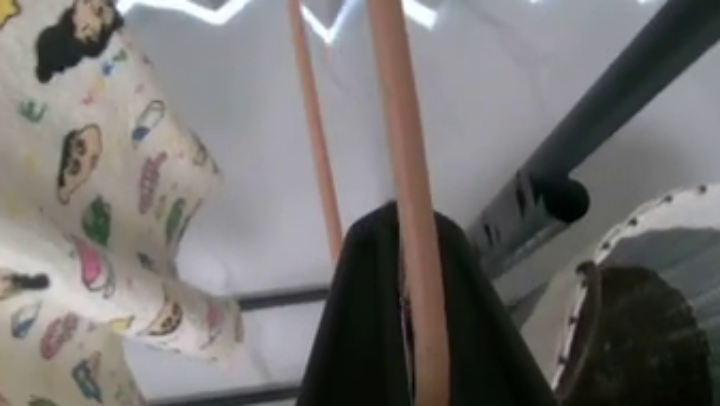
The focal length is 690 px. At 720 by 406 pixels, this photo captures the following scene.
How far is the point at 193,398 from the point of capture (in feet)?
3.36

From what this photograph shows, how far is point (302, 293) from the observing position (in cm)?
107.7

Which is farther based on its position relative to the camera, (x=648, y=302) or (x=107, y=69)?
(x=648, y=302)

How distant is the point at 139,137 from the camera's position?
0.45 meters

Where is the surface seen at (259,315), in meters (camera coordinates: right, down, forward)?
(-0.157, 0.176, 1.065)

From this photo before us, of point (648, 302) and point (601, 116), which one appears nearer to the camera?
point (601, 116)

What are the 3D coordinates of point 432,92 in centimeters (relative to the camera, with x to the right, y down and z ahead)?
(12.3, -18.5, 118.9)

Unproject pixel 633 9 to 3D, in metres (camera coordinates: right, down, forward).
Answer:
(0.482, -0.339, 1.243)

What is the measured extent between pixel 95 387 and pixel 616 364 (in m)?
0.76

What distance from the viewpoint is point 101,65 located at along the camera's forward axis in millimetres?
374

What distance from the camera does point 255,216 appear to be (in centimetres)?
110.5

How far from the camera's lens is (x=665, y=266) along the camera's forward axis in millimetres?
939

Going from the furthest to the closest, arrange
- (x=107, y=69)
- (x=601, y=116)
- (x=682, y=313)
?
1. (x=682, y=313)
2. (x=107, y=69)
3. (x=601, y=116)

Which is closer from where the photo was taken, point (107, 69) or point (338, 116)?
point (107, 69)

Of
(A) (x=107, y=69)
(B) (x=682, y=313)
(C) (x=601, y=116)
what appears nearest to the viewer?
(C) (x=601, y=116)

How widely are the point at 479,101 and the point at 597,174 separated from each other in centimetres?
23.0

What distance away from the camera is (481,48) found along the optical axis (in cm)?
121.0

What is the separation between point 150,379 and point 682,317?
78.4 cm

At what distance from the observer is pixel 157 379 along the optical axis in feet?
3.38

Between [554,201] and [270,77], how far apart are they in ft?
2.75

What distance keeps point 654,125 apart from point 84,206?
3.431ft

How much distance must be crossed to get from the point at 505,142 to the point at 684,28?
0.96 metres

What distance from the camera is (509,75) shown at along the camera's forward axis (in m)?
1.21
